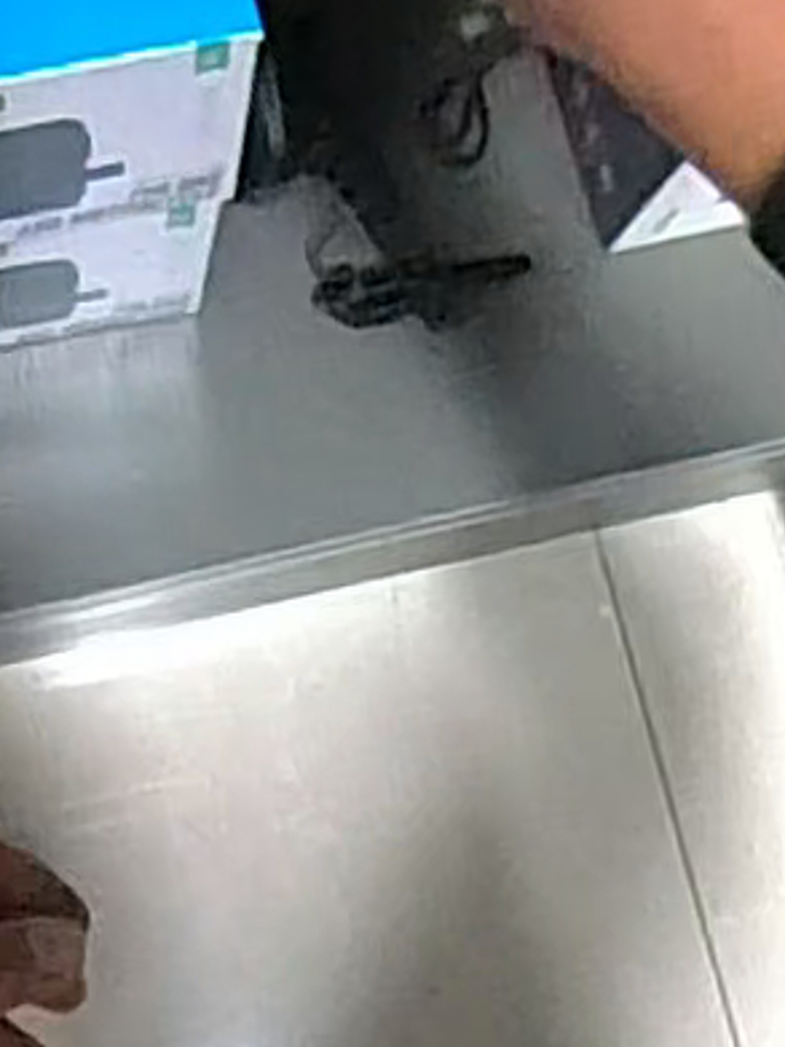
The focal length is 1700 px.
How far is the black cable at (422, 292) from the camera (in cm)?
62.3
